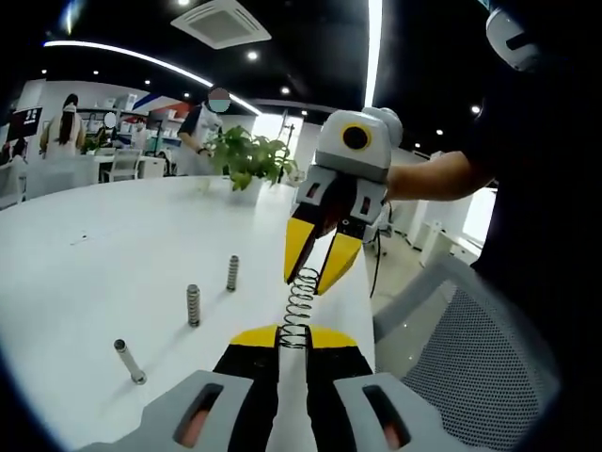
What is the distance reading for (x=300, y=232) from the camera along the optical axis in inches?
5.66

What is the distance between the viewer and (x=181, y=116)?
12.503ft

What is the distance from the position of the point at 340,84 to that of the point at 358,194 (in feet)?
13.842

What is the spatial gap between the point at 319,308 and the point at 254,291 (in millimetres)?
106

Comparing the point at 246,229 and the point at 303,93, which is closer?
the point at 246,229

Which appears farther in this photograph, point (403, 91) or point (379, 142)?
point (403, 91)

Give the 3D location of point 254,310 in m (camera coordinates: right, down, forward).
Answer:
(-0.060, 0.106, 0.259)

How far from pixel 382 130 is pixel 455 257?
0.215 meters

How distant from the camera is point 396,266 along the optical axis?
294.8 cm

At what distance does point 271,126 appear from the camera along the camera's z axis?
15.546ft

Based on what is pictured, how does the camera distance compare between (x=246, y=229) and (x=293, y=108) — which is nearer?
(x=246, y=229)

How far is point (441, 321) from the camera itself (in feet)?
0.681

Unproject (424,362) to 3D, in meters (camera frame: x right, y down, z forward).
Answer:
(0.172, 0.173, 0.187)

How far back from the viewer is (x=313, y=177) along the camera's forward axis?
7.47 inches

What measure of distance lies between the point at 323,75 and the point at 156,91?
12.905ft

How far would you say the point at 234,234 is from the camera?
49.4 centimetres

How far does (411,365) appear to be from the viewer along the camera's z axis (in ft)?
0.660

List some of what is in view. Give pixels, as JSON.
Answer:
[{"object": "spring", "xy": [299, 303]}]
